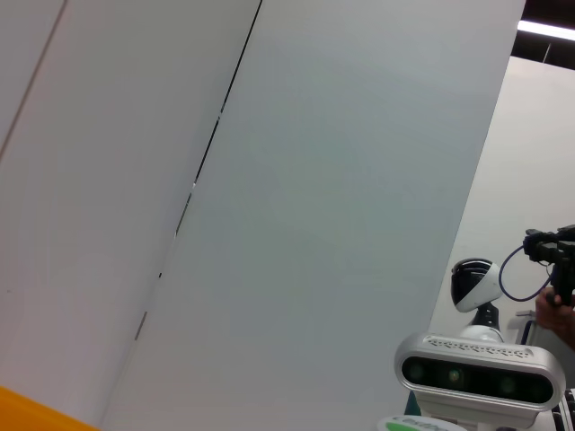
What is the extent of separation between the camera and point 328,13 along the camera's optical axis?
34.78 inches

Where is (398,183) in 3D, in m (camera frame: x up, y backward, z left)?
(0.051, -0.819, -0.175)

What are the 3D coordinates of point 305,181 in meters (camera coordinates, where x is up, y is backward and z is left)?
(0.055, -0.836, -0.037)

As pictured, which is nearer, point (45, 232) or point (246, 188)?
point (45, 232)

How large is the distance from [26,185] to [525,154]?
2643 millimetres

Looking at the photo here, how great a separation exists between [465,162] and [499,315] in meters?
1.676

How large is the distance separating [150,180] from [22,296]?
234 millimetres

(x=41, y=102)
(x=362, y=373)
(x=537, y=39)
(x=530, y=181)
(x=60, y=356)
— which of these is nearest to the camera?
(x=41, y=102)

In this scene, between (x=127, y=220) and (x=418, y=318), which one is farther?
(x=418, y=318)

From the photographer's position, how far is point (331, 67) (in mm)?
865

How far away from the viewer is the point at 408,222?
80.7cm

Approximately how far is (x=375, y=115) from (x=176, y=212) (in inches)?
13.28

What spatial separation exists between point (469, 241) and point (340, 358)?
6.666 ft

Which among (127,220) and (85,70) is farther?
(127,220)

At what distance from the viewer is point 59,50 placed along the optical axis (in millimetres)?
481

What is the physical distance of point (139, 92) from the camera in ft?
2.052

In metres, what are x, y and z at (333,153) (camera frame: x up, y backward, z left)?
(0.099, -0.838, -0.080)

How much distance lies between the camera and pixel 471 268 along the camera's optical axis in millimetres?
2123

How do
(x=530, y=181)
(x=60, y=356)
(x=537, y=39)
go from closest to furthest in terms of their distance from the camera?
(x=60, y=356) < (x=530, y=181) < (x=537, y=39)

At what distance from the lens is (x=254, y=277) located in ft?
2.688

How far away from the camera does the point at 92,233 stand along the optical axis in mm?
621

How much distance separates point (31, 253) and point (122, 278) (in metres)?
0.205

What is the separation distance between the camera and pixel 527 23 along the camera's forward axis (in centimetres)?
331.9
